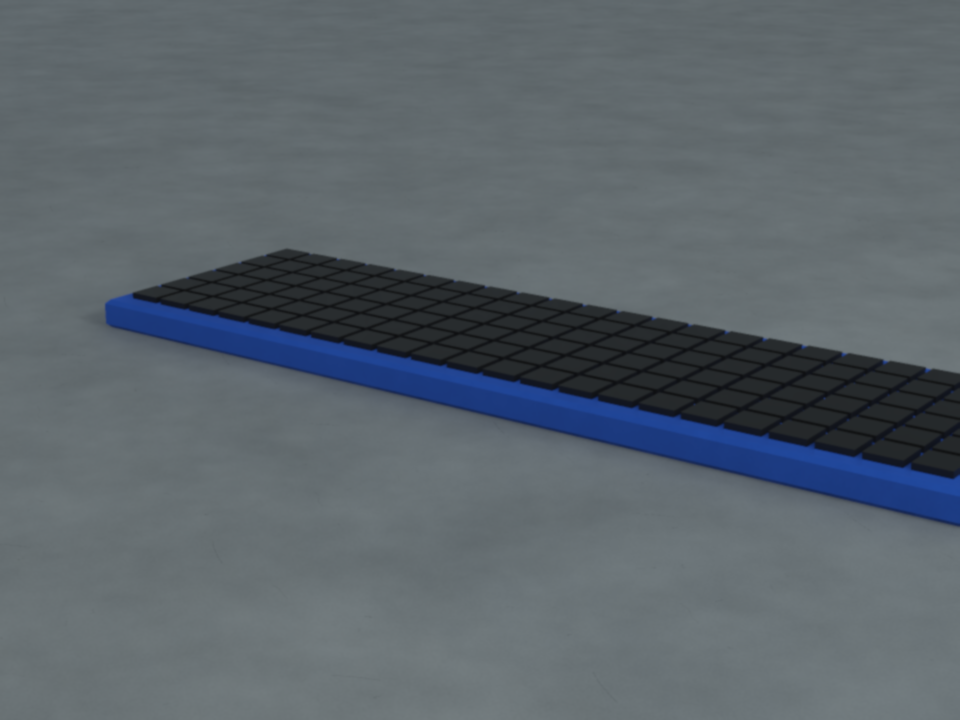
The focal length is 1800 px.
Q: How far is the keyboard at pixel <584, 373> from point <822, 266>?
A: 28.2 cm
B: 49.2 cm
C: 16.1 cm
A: A
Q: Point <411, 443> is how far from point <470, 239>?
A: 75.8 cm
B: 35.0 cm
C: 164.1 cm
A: B
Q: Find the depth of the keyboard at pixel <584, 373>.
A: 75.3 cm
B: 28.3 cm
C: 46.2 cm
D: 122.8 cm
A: A
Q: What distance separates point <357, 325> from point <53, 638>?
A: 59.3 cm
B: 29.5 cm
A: B
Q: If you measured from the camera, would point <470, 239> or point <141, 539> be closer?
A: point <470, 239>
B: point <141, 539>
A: B
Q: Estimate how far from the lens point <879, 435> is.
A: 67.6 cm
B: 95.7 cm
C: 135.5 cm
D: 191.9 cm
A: A
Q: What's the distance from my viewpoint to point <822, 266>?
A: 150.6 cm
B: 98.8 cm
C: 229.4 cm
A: B
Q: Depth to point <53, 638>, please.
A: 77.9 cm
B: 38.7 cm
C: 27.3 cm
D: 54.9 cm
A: D
